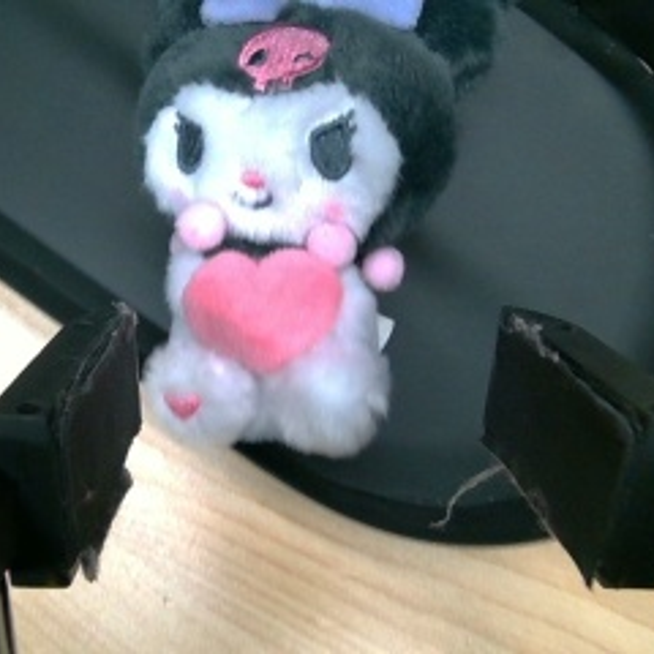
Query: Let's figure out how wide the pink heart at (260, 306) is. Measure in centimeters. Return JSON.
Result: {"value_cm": 3.0}
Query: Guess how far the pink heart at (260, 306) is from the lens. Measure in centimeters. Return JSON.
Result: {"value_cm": 12.4}
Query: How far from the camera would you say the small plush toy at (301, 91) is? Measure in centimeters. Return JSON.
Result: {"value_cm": 12.3}
